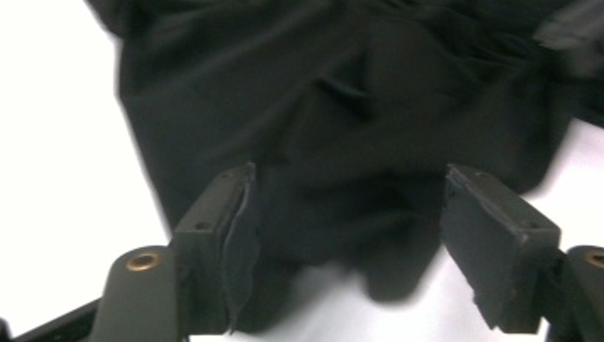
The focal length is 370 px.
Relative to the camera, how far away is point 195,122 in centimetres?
19.9

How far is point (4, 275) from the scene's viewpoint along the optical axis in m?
0.154

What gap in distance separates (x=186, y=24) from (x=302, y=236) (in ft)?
0.530

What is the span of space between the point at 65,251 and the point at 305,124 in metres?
0.122

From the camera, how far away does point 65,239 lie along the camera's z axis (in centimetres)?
16.3

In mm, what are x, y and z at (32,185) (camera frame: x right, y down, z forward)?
(-129, 7, 179)

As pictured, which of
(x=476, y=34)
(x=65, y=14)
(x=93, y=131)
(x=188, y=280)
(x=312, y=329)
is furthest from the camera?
(x=65, y=14)

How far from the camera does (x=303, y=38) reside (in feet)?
0.783

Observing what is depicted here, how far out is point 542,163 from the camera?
0.184m

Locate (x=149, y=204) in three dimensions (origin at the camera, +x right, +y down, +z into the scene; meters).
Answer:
(-0.071, 0.015, 0.173)

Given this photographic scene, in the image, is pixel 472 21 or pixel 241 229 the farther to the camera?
pixel 472 21

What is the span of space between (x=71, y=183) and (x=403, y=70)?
0.181m

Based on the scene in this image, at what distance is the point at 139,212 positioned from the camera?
0.170 meters

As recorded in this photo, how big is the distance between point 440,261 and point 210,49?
0.591ft

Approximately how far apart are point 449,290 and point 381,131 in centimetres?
8.1

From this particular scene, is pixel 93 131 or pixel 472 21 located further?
pixel 472 21

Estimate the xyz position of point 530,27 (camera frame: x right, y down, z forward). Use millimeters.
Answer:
(158, -99, 245)

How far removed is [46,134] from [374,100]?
0.176 m

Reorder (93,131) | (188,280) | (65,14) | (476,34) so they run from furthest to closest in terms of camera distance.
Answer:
(65,14) > (476,34) > (93,131) > (188,280)

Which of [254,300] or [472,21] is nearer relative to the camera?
[254,300]

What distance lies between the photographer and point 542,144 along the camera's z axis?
190 millimetres

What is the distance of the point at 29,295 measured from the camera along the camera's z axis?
149mm

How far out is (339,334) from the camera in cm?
13.9
